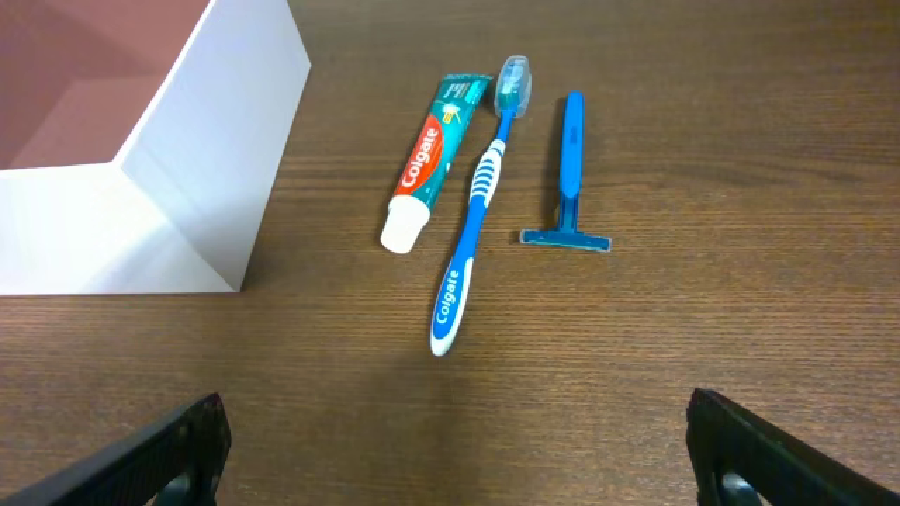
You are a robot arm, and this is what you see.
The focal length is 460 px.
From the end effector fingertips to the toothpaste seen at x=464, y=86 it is 9in.
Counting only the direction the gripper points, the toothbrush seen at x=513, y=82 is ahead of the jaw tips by 9in.
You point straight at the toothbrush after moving 2in right and 2in up.
